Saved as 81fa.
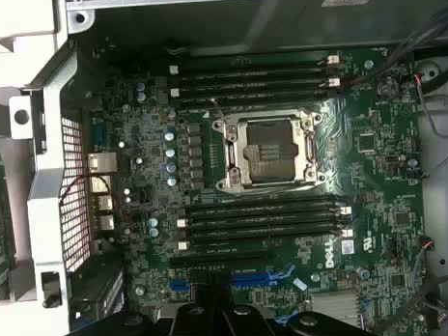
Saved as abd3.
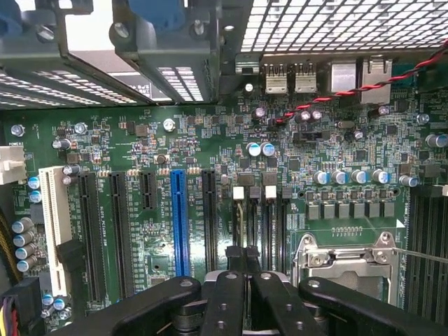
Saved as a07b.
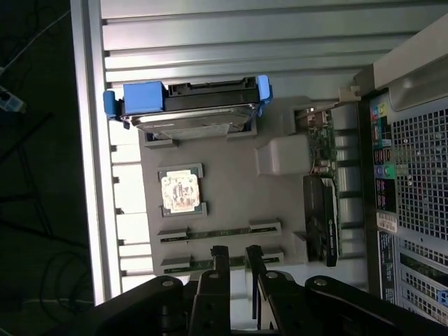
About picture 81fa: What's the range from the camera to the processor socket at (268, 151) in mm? 359
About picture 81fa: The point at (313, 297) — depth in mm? 364
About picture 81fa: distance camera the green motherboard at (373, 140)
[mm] 371
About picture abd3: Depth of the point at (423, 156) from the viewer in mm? 189
